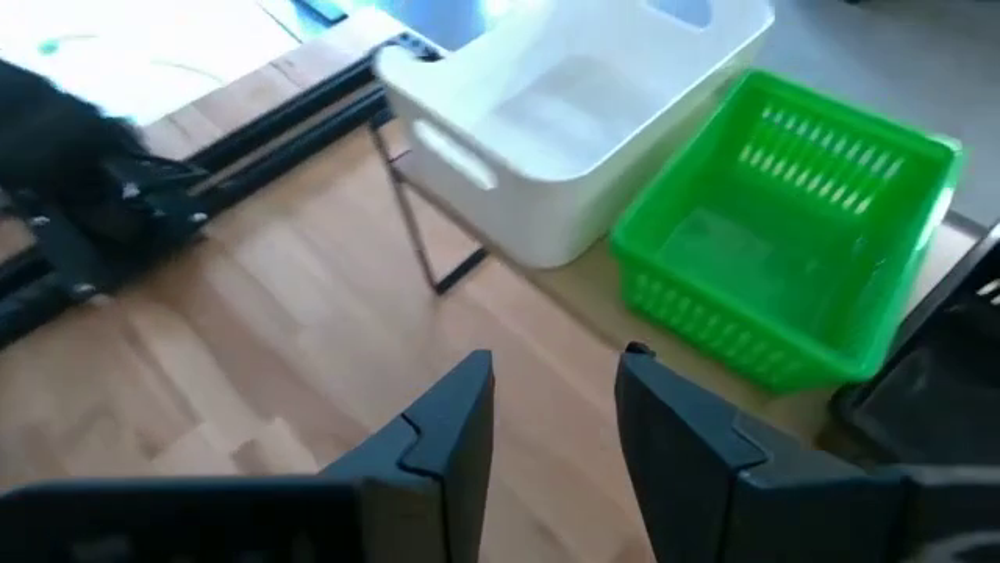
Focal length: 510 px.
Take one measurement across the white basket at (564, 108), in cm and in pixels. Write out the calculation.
Actual size ~ 21.1 cm
Opposite edges: (412, 178), (748, 64)
Size in the image = sqrt((748 - 412)**2 + (178 - 64)**2) = 355 px
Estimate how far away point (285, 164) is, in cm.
54.3
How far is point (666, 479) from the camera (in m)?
0.079
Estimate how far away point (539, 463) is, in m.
0.375
